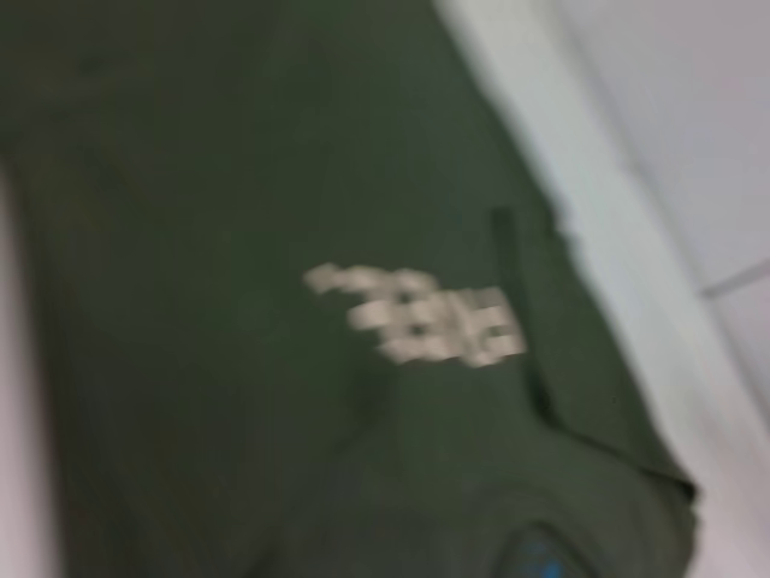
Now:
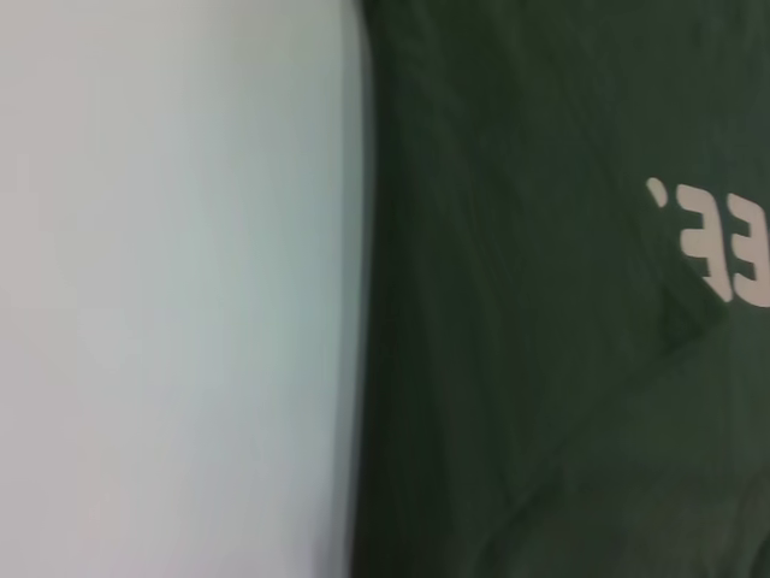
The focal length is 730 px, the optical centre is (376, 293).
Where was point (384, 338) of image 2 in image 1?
[84, 431]
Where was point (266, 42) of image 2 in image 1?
out of view
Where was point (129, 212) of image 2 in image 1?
out of view
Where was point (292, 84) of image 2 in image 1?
out of view
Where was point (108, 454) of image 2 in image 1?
out of view
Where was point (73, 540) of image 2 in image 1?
out of view
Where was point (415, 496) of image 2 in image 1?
out of view
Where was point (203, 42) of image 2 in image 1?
out of view
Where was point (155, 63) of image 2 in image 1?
out of view
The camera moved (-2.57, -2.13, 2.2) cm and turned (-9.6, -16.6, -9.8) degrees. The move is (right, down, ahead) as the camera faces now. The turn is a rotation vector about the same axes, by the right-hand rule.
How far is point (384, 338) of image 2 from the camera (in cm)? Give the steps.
In image 1: (84, 431)
Lens distortion: small
Corrected for the turn = (84, 431) rotated by (9.6, 16.6, 9.8) degrees = (304, 272)
Shift in x = 304 - 384 = -80 px
Pixels from centre = 304 - 376 = -72 px
Depth = (focal length * move right - pixels from centre * move ahead) / shift = (730 * (-2.57) - (-72) * 2.2) / (-80) = (-1876.1 - (-158.4)) / (-80) = -1717.7 / (-80) = 21.5 cm
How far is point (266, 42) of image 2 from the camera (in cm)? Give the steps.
In image 1: out of view, so can't triangulate
Depth by eye ~ 21.8 cm
